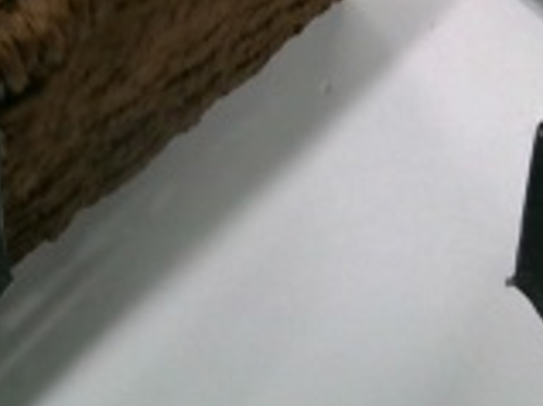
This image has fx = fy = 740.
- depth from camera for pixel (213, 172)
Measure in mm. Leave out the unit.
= 228
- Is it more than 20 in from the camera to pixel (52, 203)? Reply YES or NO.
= NO.
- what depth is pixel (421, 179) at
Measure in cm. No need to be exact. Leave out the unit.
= 24
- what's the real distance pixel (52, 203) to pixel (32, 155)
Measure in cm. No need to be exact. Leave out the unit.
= 4
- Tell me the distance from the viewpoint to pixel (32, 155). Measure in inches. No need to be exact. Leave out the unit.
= 6
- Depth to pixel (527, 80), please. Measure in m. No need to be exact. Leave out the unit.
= 0.27
